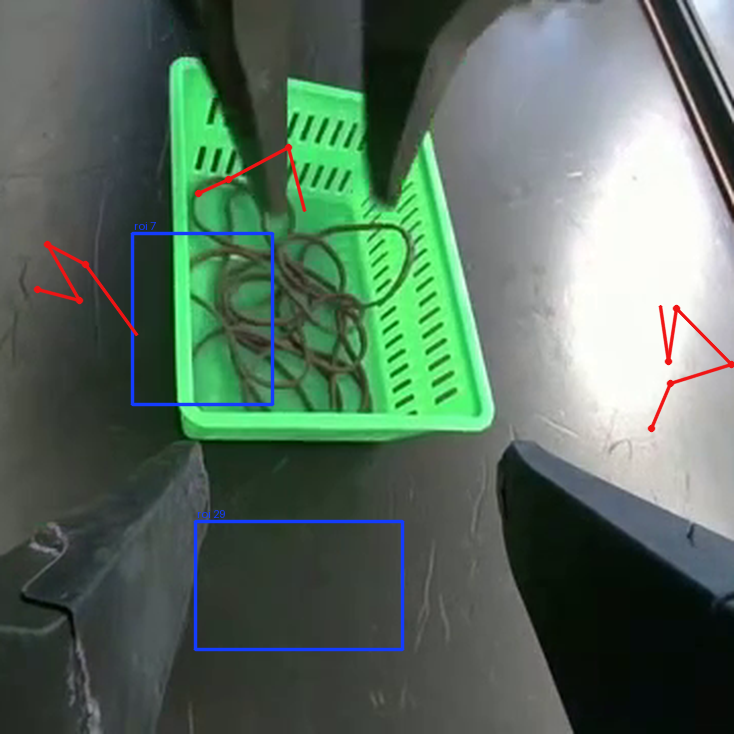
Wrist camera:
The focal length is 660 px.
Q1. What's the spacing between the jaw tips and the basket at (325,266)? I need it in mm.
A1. Around 211 mm, I'd say.

